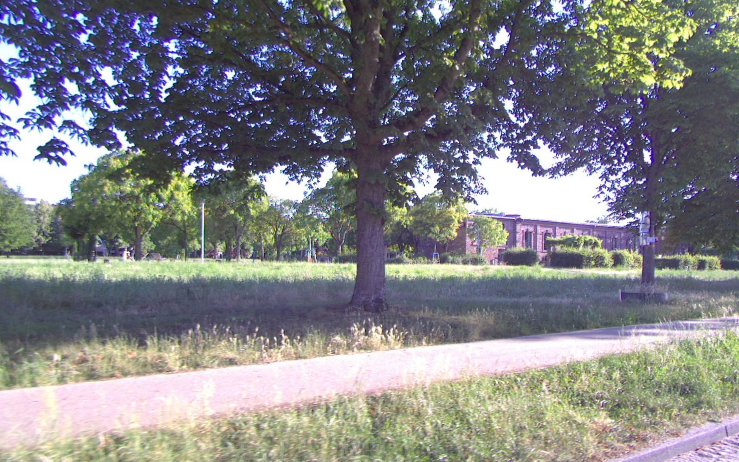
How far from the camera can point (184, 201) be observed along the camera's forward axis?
111 ft

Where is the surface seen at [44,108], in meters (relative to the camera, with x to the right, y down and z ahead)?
(-5.77, -2.08, 8.20)

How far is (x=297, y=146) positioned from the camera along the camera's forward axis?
28.7 ft

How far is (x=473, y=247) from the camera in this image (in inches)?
2066

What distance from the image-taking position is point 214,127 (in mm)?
9043

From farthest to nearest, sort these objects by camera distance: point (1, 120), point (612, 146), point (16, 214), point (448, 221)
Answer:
point (16, 214), point (448, 221), point (612, 146), point (1, 120)

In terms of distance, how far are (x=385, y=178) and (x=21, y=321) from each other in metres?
6.94

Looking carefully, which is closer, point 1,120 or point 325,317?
point 325,317

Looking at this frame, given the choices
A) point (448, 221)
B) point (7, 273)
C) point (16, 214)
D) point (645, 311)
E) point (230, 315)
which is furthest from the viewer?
point (16, 214)

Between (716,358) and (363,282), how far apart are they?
212 inches

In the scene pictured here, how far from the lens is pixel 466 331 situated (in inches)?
289

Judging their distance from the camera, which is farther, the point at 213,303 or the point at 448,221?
the point at 448,221

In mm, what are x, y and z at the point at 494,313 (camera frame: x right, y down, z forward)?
(2327, 1475, 8499)

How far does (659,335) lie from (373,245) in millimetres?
4797

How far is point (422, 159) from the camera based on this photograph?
41.3 feet

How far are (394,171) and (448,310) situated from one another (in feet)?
11.3

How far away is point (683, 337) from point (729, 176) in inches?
570

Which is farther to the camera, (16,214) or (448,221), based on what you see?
(16,214)

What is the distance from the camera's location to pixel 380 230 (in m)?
9.19

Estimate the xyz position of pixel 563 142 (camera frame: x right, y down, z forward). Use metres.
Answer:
(4.57, -1.99, 11.00)

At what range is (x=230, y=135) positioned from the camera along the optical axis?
8.92 meters

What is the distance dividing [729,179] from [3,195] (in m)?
79.3

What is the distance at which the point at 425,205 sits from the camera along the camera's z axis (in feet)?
182
